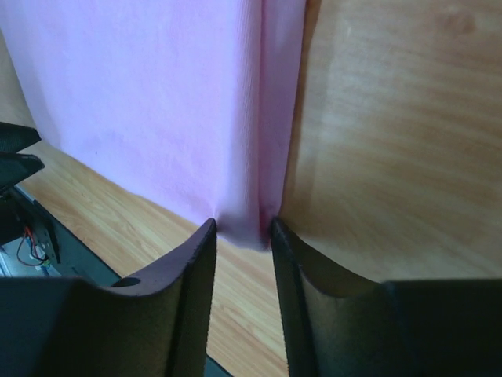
(1) Is the fingertip distance to the pink cloth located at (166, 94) shorter than 48 mm? (yes/no)
Solution: no
